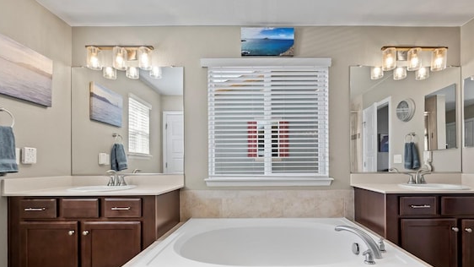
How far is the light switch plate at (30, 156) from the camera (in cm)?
219.9
